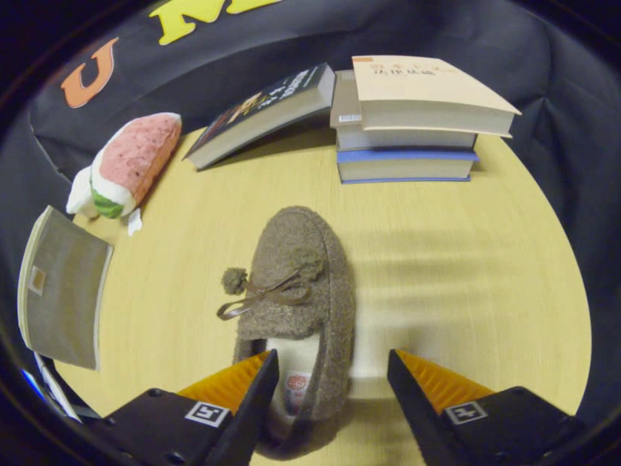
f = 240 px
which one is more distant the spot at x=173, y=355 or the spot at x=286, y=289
spot at x=173, y=355
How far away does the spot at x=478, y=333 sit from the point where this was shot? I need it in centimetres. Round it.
14
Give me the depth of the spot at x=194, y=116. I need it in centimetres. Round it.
56
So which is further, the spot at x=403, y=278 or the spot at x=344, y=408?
spot at x=403, y=278
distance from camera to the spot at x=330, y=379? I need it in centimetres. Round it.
12
